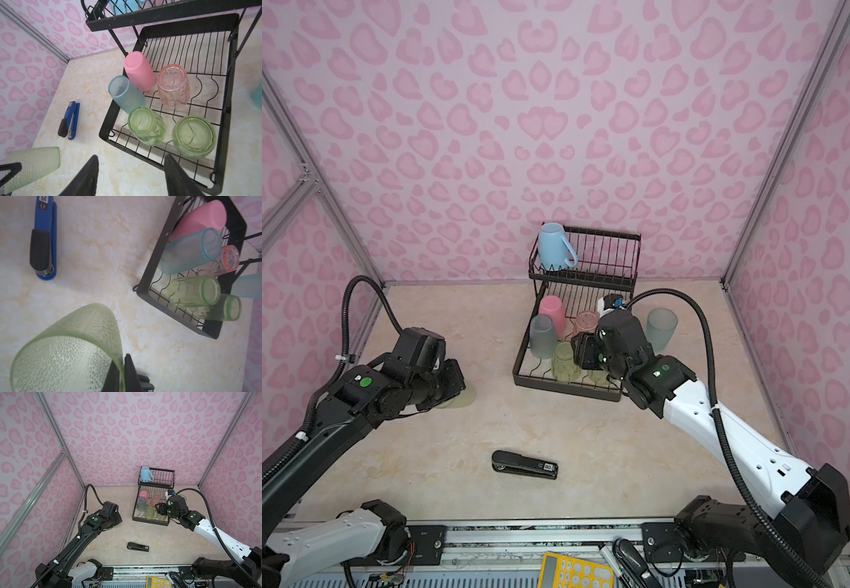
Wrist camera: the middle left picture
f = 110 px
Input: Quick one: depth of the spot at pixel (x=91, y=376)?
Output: About 4.3 inches from the camera.
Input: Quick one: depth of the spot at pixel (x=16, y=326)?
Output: About 7.8 inches from the camera.
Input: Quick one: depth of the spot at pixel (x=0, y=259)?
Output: About 7.4 inches from the camera.
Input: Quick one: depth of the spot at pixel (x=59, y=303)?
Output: About 9.1 inches from the camera.
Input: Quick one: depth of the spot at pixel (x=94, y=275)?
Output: About 10.5 inches from the camera.
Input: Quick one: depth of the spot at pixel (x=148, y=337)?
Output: About 13.2 inches from the camera.
